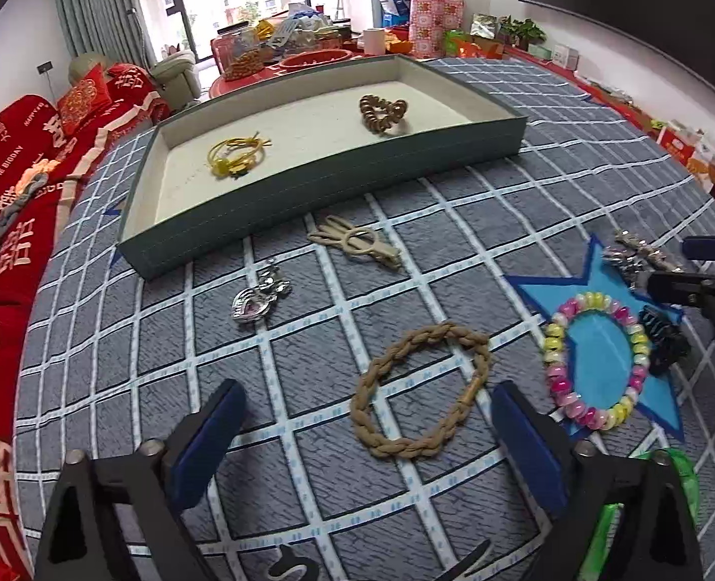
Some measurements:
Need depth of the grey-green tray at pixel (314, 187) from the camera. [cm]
about 17.0 cm
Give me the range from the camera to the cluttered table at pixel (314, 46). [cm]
about 85.0 cm
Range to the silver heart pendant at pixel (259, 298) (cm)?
about 14.8 cm
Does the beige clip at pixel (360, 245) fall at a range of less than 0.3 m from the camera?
yes
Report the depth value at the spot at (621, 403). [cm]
about 9.5 cm
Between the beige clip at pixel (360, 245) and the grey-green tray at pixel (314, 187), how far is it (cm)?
about 4.5 cm
